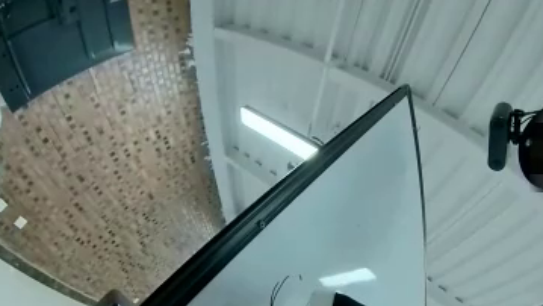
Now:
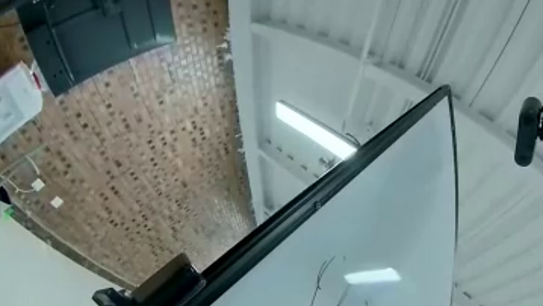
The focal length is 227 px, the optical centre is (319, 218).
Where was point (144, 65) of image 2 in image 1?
[104, 75]
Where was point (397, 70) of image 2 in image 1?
[360, 72]
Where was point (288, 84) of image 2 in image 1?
[252, 89]
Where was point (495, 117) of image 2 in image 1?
[459, 114]
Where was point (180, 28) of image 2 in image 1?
[141, 35]
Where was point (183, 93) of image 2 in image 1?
[146, 102]
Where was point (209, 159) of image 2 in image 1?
[175, 169]
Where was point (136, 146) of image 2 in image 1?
[99, 159]
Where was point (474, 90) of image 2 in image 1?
[437, 88]
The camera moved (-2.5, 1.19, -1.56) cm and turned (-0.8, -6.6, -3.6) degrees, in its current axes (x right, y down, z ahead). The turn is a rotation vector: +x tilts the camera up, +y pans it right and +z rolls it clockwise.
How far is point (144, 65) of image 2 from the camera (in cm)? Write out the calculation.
Match in image 1: (104, 75)
Lens distortion: too large to triangulate
Depth by eye ≈ 135.9 cm
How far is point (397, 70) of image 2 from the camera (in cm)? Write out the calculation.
Match in image 1: (360, 72)
Lens distortion: too large to triangulate
Depth by eye ≈ 146.9 cm
